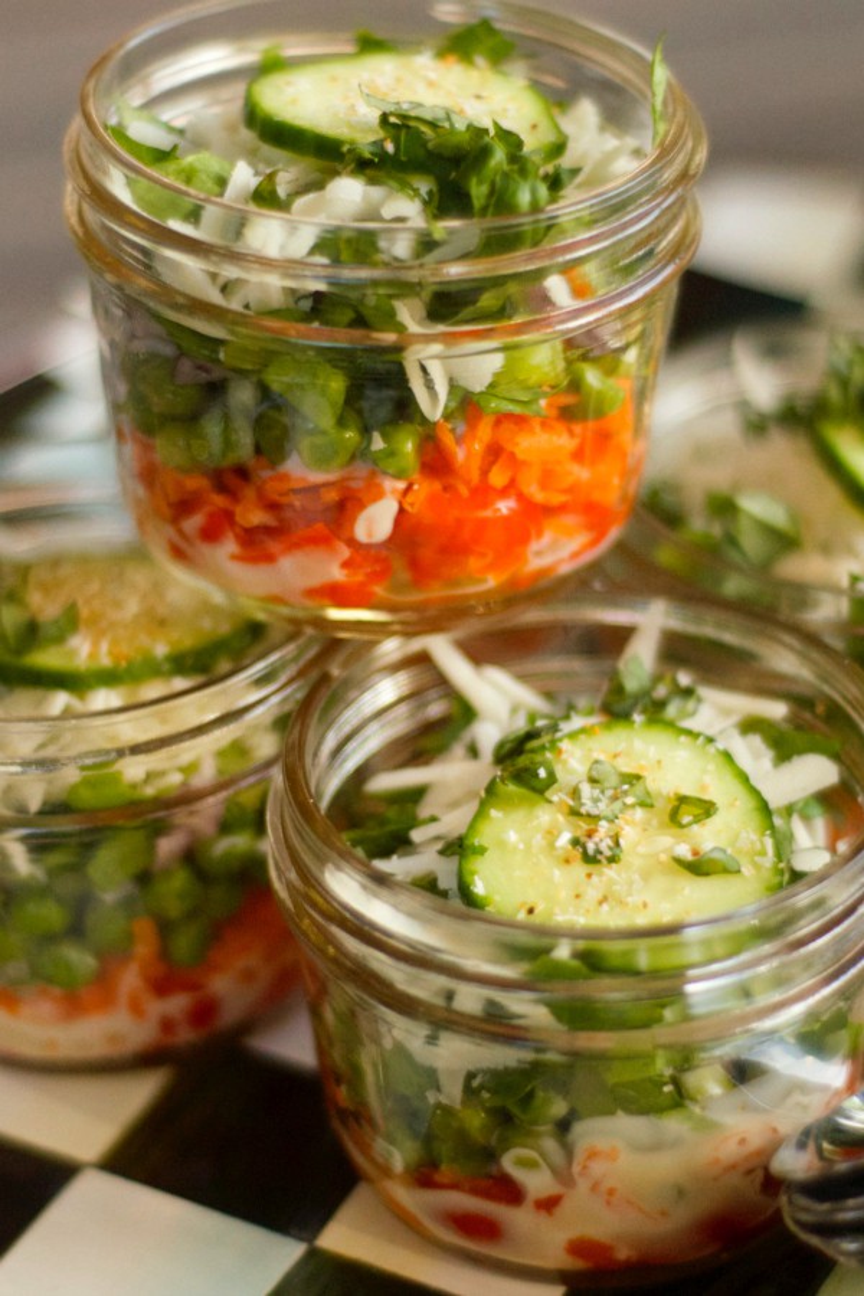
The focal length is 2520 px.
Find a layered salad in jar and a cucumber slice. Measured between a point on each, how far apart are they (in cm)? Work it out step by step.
Layered salad in jar: pixel (363, 265), depth ≈ 32.2 cm
Cucumber slice: pixel (621, 833), depth ≈ 33.5 cm
Gap across the image ≈ 8.1 cm
Depth gap = 33.5 − 32.2 = 1.3 cm
Straight-line distance = √(gap across the image² + depth gap²) = √(8.1² + 1.3²) = 8.2 cm
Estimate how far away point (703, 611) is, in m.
0.394
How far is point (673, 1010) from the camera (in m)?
0.317
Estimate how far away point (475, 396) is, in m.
0.326
